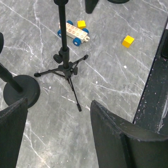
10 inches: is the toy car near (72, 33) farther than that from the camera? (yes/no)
yes

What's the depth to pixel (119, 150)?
around 2.9 inches

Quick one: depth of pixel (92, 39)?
around 20.8 inches

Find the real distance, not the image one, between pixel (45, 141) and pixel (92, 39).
around 14.2 inches

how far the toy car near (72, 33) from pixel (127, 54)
around 7.5 inches

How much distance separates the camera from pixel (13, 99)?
around 16.3 inches

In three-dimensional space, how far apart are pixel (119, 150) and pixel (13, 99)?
around 16.0 inches

